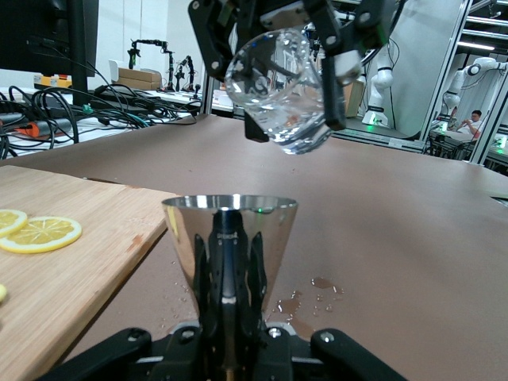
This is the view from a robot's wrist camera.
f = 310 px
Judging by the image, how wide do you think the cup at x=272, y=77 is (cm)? 5.9 cm
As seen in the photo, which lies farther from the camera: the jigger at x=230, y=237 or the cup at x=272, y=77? the cup
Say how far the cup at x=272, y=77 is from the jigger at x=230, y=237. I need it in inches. 6.2 in
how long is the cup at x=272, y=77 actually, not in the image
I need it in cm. 9.0 cm
